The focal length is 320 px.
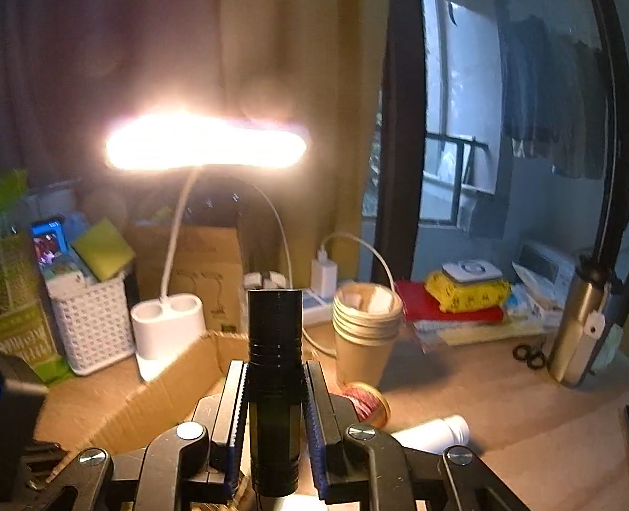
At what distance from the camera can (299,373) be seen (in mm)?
109

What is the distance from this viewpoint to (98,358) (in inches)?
12.84

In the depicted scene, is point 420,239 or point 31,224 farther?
point 420,239

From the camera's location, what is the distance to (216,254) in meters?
0.382

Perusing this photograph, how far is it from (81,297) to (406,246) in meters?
0.572

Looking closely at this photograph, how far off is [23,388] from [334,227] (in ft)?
1.529

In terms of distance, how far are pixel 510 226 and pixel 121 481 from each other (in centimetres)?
254.8

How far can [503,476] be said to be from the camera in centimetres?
22.1

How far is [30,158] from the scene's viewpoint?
386mm

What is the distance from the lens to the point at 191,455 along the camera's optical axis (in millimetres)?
65

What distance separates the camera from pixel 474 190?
210.2 centimetres

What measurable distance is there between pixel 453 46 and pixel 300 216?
8.659 feet

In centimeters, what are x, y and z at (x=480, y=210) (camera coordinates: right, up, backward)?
(118.6, 33.4, -208.5)

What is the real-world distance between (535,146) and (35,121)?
1.912m

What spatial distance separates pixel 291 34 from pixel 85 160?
0.382 metres

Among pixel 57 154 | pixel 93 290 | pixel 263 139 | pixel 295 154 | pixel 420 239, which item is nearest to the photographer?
pixel 263 139

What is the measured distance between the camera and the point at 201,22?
350mm

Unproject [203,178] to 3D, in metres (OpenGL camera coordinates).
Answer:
(-0.161, 0.117, -0.453)

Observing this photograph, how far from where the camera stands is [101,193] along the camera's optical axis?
44.8 cm

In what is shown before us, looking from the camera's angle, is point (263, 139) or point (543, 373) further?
point (543, 373)

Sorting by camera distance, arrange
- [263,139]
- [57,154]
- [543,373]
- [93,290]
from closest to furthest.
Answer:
1. [263,139]
2. [93,290]
3. [543,373]
4. [57,154]

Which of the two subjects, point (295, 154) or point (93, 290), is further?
point (93, 290)

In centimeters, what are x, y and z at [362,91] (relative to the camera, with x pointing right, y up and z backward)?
(7.5, 23.4, -42.0)
